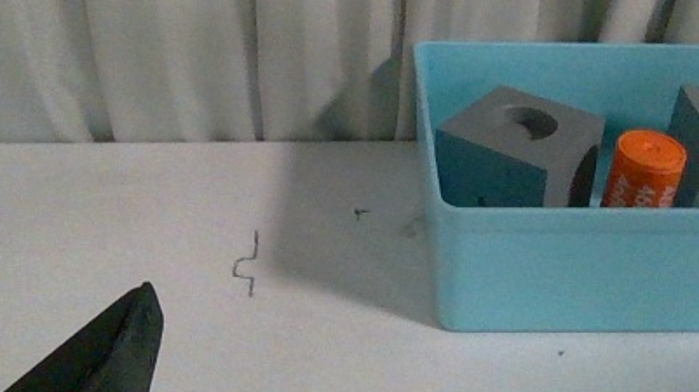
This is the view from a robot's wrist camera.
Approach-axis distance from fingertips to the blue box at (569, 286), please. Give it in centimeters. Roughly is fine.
about 24 centimeters
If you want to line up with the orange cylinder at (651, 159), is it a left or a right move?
right
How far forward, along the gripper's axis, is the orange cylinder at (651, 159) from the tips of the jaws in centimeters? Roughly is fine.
about 31 centimeters
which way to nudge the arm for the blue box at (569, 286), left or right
right
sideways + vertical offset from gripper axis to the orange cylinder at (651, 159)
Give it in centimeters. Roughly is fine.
right by 18 centimeters, down by 16 centimeters
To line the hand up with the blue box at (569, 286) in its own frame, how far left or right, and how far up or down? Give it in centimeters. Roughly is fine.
right by 11 centimeters, down by 21 centimeters
